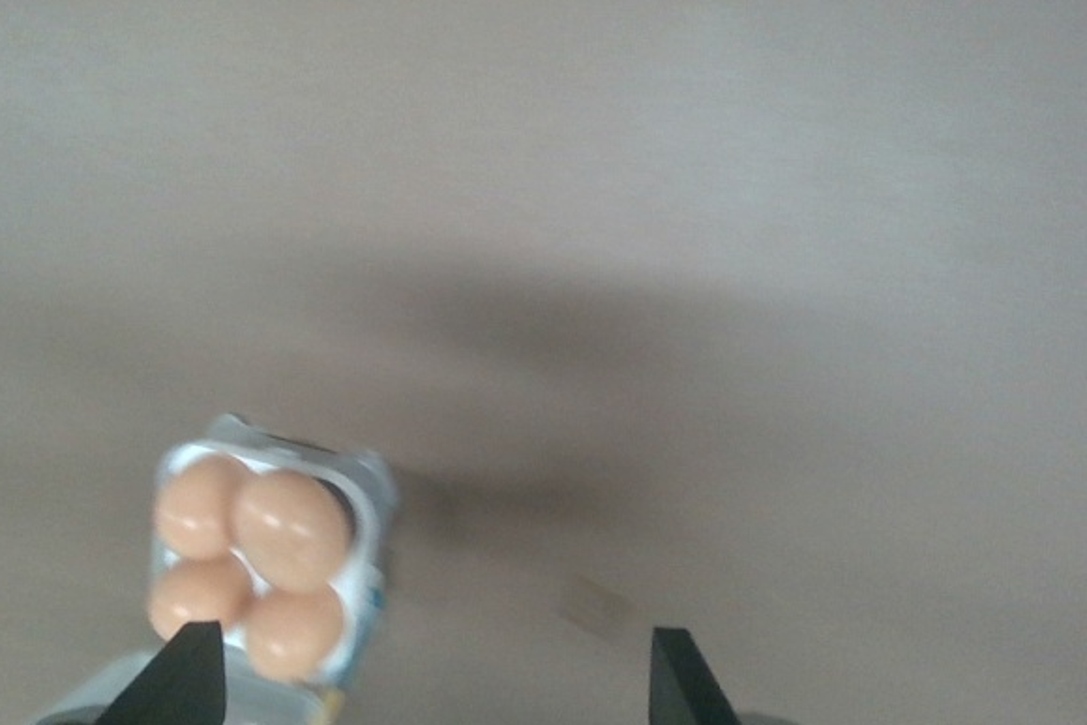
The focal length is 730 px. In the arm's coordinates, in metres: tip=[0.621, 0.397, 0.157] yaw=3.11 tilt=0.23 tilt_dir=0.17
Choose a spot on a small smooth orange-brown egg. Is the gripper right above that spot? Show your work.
Small smooth orange-brown egg: at (289, 521)
Going straight down, the gripper lands at: (546, 458)
Offset right in the picture: about -0.095 m
Offset up in the picture: about -0.016 m
Picture right, in the arm's axes = (cos(yaw), sin(yaw)) = (cos(3.11), sin(3.11)) = (-1.000, 0.032)
Picture up, in the arm's axes = (-sin(yaw), cos(yaw)) = (-0.032, -1.000)
Move = offset right * picture right + offset up * picture up = -0.095 * (-1.000, 0.032) + (-0.016) * (-0.032, -1.000) = (0.096, 0.013) m
Goal = tip + move = (0.621, 0.397) + (0.096, 0.013) = (0.717, 0.410) m
Length of the move = sqrt(0.096^2 + 0.013^2) = 0.097 m
Lined up (within 0.02 m)? 0.097 >= 0.02, so no
